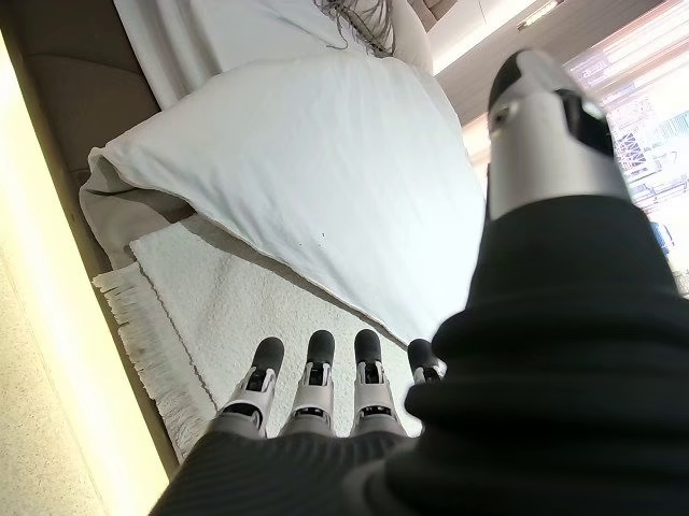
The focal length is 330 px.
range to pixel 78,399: 20 inches
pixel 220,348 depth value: 16 inches
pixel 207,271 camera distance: 17 inches
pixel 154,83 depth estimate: 22 inches
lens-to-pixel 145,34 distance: 22 inches
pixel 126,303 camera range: 16 inches
